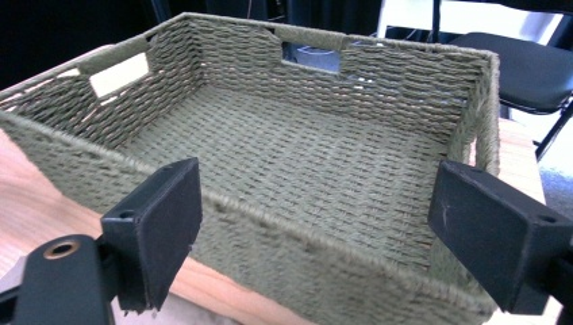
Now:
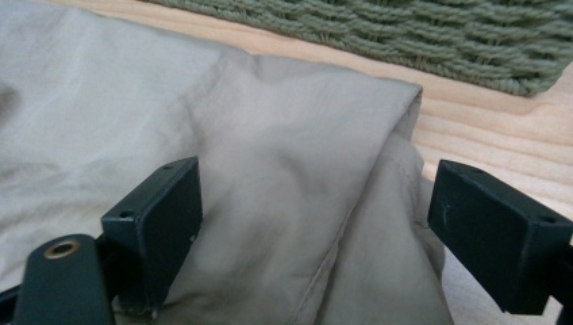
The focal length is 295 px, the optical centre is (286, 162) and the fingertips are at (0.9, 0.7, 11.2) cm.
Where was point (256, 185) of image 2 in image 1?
out of view
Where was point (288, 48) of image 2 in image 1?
[246, 301]
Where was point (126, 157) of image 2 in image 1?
out of view
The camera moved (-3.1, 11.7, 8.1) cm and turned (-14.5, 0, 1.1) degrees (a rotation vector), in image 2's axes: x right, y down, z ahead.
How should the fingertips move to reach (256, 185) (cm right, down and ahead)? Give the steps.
In image 1: out of view, so can't triangulate
Estimated depth ≈ 11.3 cm
Right of the camera = (x − centre x) × depth / focal length = (256 − 286) × 11.3 / 295 = -1.1 cm
Down from the camera = (y − centre y) × depth / focal length = (185 − 162) × 11.3 / 295 = 0.9 cm
From the fingertips = (right, down, depth) − fingertips = (-1.1, 0.9, 11.3) − (0.9, 0.7, 11.2) = (-2.0, 0.2, 0.1) cm
Would closing now pinch that exact spot? maybe
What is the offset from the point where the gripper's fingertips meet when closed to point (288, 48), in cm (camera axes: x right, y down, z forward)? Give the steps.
In image 1: (246, 301)
Lens distortion: small
With the camera's turn undone = (246, 301) rotated by (14.5, 0, -1.1) degrees = (251, 219)
Parallax in y = 219 − 48 = 171 px
Pixels from centre = 219 − 162 = 57 px
Depth = (focal length × move down − pixels from centre × move ahead) / parallax = (295 × 11.7 − 57 × 8.1) / 171 = (3451.5 − 461.7) / 171 = 2989.8 / 171 = 17.5 cm
Right of the camera = (x − centre x) × depth / focal length = (288 − 286) × 17.5 / 295 = 0.1 cm
Down from the camera = (y − centre y) × depth / focal length = (48 − 162) × 17.5 / 295 = -6.8 cm
From the fingertips = (right, down, depth) − fingertips = (0.1, -6.8, 17.5) − (0.9, 0.7, 11.2) = (-0.8, -7.5, 6.3) cm
Would closing now pinch that exact spot? no
